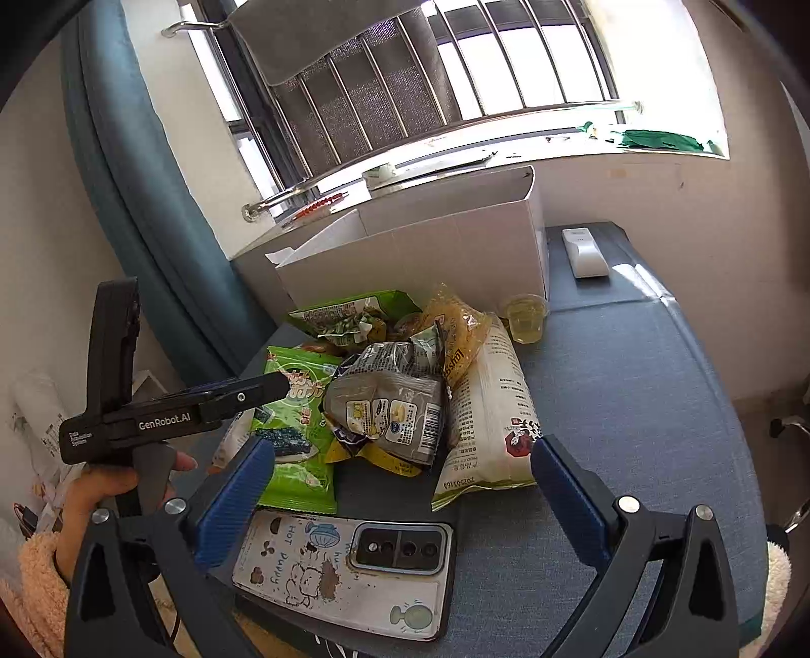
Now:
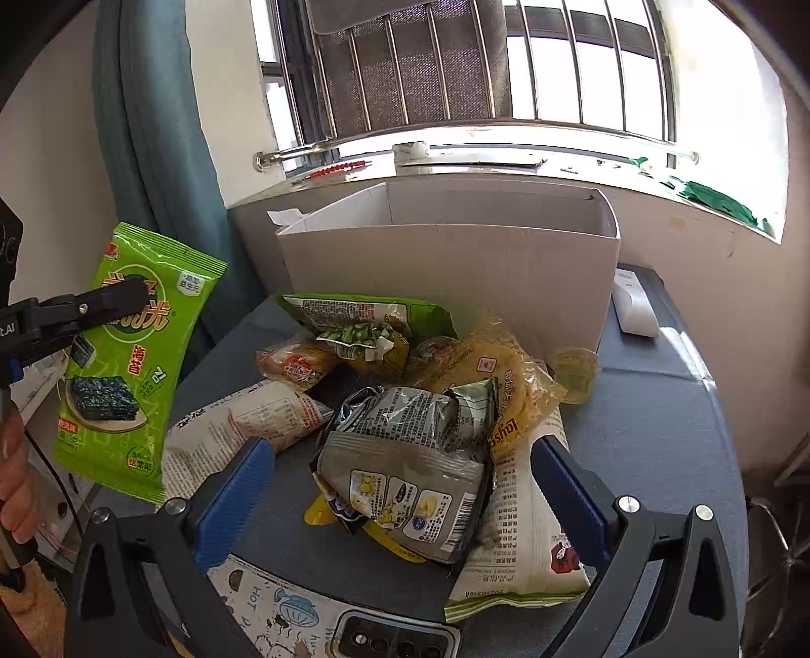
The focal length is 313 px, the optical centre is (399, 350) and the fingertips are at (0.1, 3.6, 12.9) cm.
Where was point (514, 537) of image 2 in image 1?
[471, 431]
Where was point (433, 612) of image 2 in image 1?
[426, 512]
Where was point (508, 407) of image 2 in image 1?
[454, 343]
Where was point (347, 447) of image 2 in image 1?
[340, 387]
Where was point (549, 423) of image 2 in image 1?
[497, 352]
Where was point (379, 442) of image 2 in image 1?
[360, 378]
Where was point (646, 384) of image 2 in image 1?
[599, 314]
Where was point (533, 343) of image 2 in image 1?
[488, 304]
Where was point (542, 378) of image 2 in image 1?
[476, 316]
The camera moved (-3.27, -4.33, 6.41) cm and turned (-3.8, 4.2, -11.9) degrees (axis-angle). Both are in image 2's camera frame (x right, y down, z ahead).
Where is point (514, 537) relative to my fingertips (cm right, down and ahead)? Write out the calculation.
Same point in image 1: (471, 431)
Lens distortion: too large to triangulate
Depth by eye ~ 11.8 cm
Right of the camera ~ 5.3 cm
Down from the camera ~ 8.6 cm
From the fingertips = (right, down, depth) - fingertips = (5.3, 8.6, 11.8) - (0.1, 3.6, 12.9) = (5.2, 5.0, -1.1) cm
Is that point where the fingertips would close? no
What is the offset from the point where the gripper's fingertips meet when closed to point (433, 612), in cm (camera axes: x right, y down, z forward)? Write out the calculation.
Same point in image 1: (426, 512)
Lens distortion: too large to triangulate
Depth by eye ~ 12.1 cm
Right of the camera ~ 1.8 cm
Down from the camera ~ 13.9 cm
From the fingertips = (right, down, depth) - fingertips = (1.8, 13.9, 12.1) - (0.1, 3.6, 12.9) = (1.7, 10.3, -0.8) cm
Is that point where the fingertips would close? no
